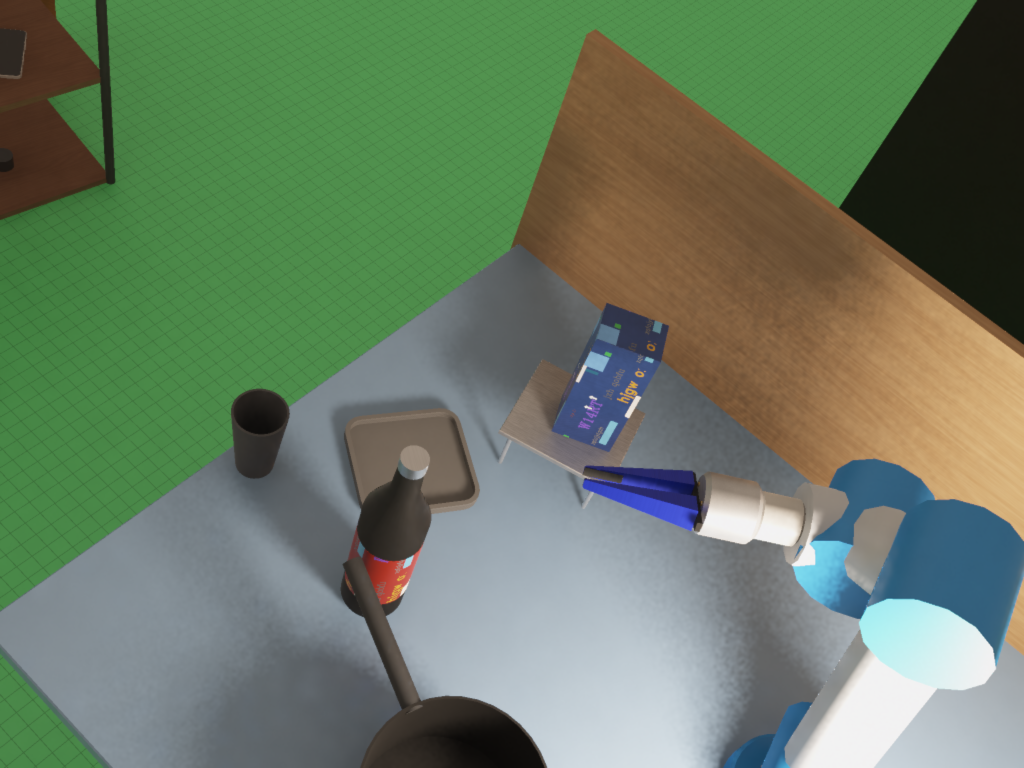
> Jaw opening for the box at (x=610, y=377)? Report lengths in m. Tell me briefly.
The box at (x=610, y=377) measures 0.09 m across.
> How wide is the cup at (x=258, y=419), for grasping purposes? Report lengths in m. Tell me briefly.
The cup at (x=258, y=419) has a width of 0.06 m.
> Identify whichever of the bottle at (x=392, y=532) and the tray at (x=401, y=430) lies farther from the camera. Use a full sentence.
Of the two, the bottle at (x=392, y=532) and the tray at (x=401, y=430), the farther is the tray.
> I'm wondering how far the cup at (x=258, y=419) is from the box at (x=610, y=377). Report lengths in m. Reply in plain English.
Straight-line distance, the box at (x=610, y=377) to the cup at (x=258, y=419): 0.44 m.
